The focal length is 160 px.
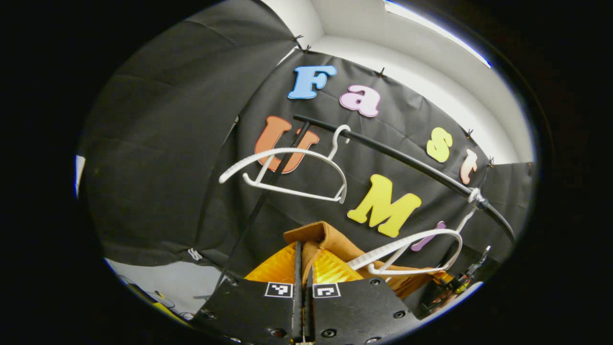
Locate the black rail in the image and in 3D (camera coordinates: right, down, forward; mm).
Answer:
(407, 160), at (164, -26, 208)

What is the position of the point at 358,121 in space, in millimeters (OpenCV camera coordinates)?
(261, -293, 683)

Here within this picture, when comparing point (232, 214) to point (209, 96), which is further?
point (232, 214)

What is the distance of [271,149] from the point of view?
726 mm

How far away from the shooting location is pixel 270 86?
0.71 m

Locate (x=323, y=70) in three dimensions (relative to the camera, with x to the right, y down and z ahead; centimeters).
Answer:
(10.8, -69.1, 69.8)

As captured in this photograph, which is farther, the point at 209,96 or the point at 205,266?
the point at 205,266

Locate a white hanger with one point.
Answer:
[412,251]

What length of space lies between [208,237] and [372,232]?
0.98 metres

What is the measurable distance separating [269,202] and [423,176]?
817mm

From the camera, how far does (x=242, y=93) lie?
65.6 centimetres

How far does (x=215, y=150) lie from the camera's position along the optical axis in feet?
2.27

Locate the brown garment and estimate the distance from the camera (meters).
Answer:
[335, 242], 0.126 meters

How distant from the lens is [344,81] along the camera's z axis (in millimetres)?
703

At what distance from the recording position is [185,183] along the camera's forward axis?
0.61m

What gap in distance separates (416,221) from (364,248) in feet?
1.08

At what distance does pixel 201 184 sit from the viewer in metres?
0.69

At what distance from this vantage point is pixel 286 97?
2.378ft

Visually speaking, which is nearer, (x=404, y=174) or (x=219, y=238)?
(x=404, y=174)

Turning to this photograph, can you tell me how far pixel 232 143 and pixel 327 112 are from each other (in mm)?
538
